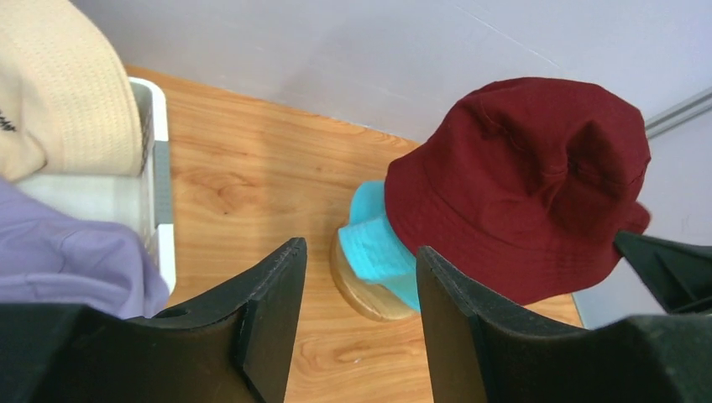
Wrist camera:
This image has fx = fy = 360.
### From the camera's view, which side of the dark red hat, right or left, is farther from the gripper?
right

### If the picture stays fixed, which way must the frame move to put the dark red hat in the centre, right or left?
right

